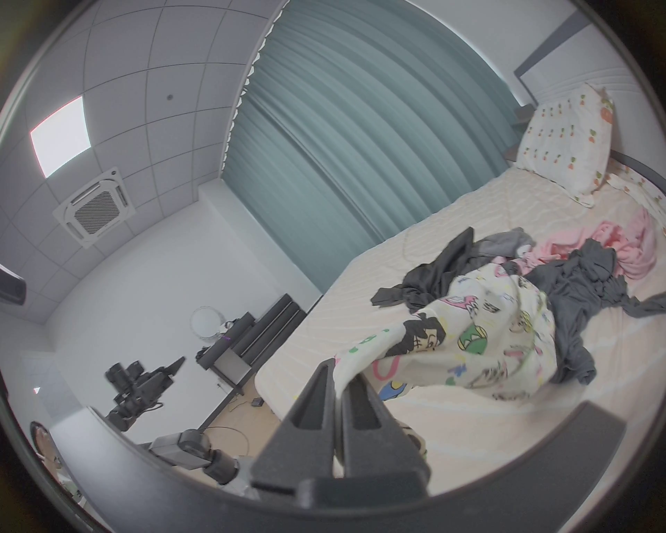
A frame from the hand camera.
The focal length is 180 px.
<question>How far is point 266,213 away from point 382,149, in meters? Just the number.</question>
<answer>1.96</answer>
<question>In this picture, how far from the camera is point 196,210, in meters? Just the number.</question>
<answer>2.68</answer>
<question>Compute the norm of the vector from point 172,239 to point 200,282. Give it in meters. Just the number.</question>
<answer>0.89</answer>
<question>Which is nearest the camera out of point 200,282 and point 382,149?</question>
<answer>point 382,149</answer>
<question>the depth at point 266,213, in meters? Just the number.</question>
<answer>2.63</answer>
<question>Between point 196,210 and point 196,200, how far is it, in meters? Just the number.</question>
<answer>0.23</answer>
